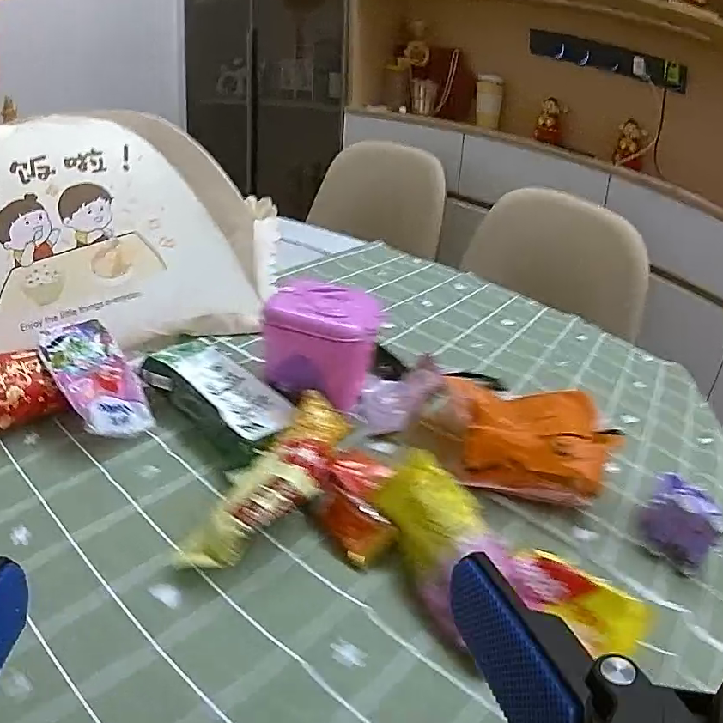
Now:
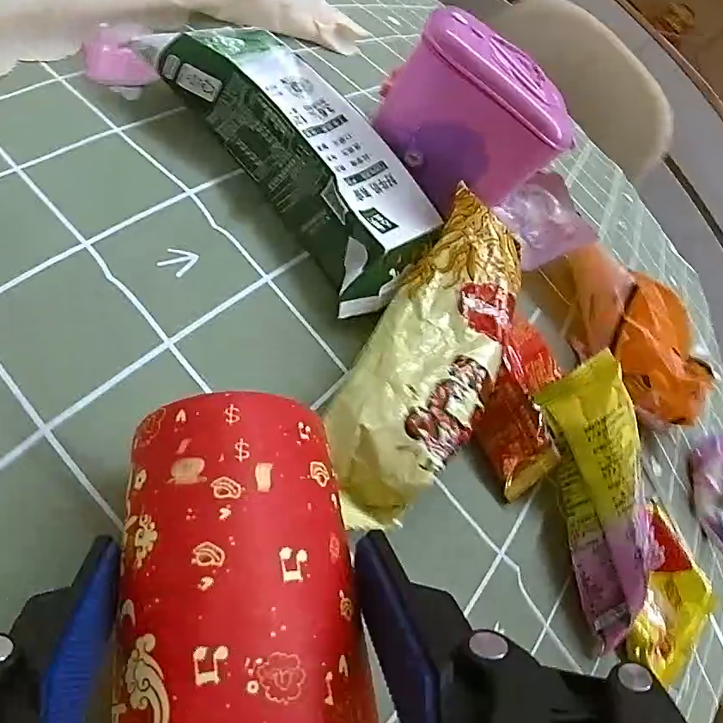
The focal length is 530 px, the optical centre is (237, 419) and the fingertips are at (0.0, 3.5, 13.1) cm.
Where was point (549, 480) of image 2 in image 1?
[396, 548]
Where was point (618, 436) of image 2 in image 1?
[432, 500]
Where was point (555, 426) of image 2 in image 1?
[383, 510]
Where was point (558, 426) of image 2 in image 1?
[384, 509]
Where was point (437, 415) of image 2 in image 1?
[251, 507]
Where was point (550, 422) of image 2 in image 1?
[379, 508]
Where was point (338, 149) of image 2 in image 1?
[237, 397]
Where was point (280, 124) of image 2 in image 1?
[198, 393]
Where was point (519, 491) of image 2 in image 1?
[371, 560]
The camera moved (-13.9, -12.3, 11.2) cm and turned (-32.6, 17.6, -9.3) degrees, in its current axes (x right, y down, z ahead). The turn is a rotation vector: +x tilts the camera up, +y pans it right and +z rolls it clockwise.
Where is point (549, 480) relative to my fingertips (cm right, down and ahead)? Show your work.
In image 1: (396, 548)
Lens distortion: too large to triangulate
Estimated depth ≈ 21.5 cm
Right of the camera ≈ 14.6 cm
Down from the camera ≈ 2.8 cm
Offset = (right, down, depth) - fingertips = (14.6, 2.8, 21.5) - (0.0, 3.5, 13.1) = (14.6, -0.7, 8.4) cm
Between the fingers? no
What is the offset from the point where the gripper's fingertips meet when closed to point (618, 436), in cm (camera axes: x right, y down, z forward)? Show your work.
In image 1: (432, 500)
Lens distortion: too large to triangulate
Estimated depth ≈ 18.4 cm
Right of the camera ≈ 16.4 cm
Down from the camera ≈ 0.7 cm
Offset = (right, down, depth) - fingertips = (16.4, 0.7, 18.4) - (0.0, 3.5, 13.1) = (16.4, -2.8, 5.3) cm
Between the fingers? no
